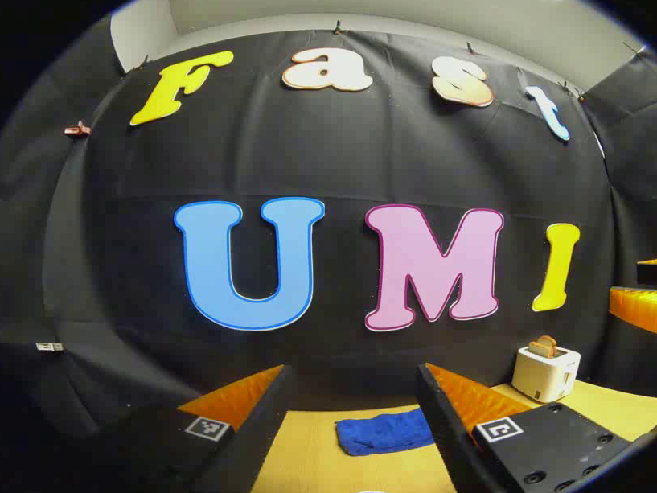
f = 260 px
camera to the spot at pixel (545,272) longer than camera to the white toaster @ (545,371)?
yes

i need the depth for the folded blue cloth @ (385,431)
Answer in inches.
Around 17.4in.

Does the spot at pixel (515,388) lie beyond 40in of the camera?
no

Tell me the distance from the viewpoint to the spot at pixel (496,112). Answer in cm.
Roughly 50.7cm.

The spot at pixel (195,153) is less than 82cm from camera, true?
yes

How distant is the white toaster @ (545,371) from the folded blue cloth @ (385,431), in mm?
I'd say 436mm.

